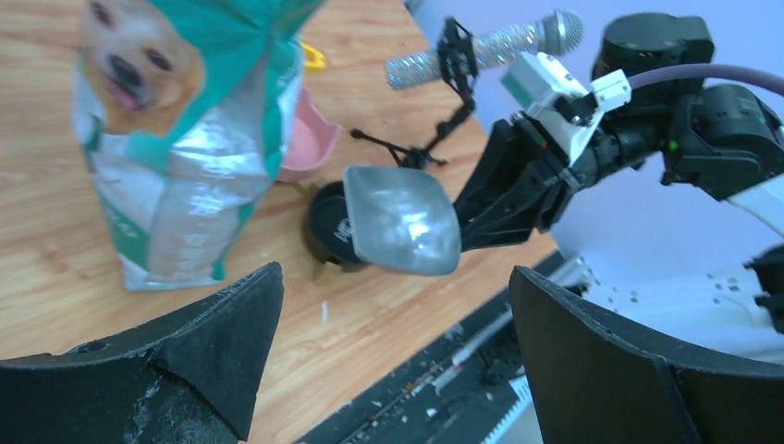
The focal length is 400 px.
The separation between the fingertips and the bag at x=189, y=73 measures 18.1 cm.
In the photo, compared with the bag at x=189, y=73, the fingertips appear lower.
